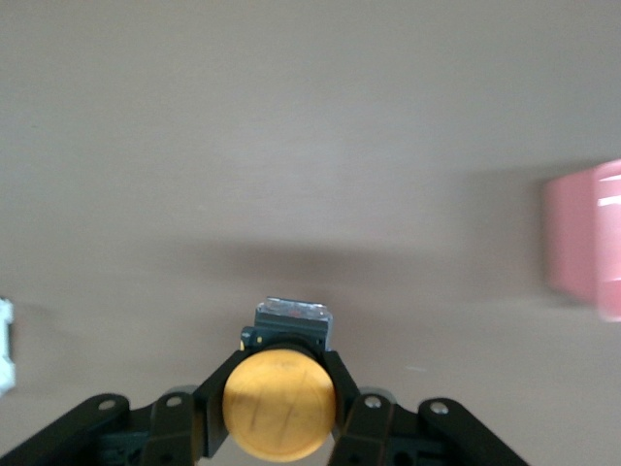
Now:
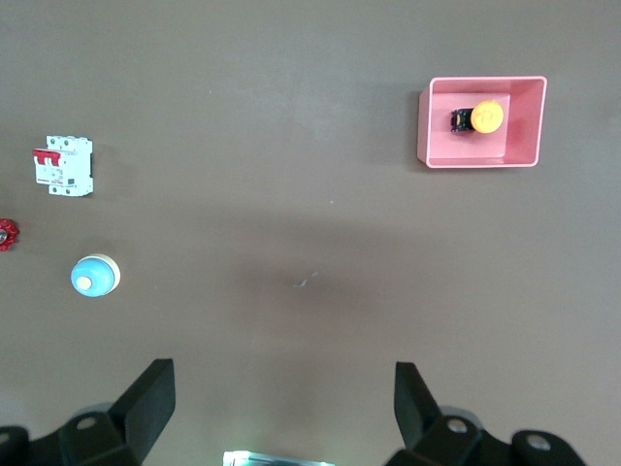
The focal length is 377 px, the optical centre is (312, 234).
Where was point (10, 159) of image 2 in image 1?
out of view
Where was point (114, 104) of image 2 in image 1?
[48, 239]
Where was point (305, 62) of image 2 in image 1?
[356, 147]
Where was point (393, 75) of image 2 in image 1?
[504, 154]
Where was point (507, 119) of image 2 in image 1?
out of view
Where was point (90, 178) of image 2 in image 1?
[10, 362]
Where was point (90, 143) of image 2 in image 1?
[8, 305]
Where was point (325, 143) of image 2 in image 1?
[400, 273]
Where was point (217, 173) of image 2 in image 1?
[222, 337]
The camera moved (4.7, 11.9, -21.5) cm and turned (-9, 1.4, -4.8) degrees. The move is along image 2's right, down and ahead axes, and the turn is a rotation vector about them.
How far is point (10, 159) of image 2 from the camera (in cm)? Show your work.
Match in image 1: out of view, so can't triangulate
Depth ≈ 53.6 cm
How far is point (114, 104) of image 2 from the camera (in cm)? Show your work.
Match in image 1: (48, 239)
Lens distortion: small
Corrected for the turn = (48, 239) rotated by (9, -1.4, 4.8) degrees = (33, 156)
Disparity in x = 33 − 114 = -81 px
Pixels from centre = 33 − 312 = -279 px
Depth = (focal length × move right − pixels from centre × move ahead) / disparity = (377 × 4.7 − (-279) × (-21.5)) / (-81) = (1771.9 − 5998.5) / (-81) = -4226.6 / (-81) = 52.2 cm
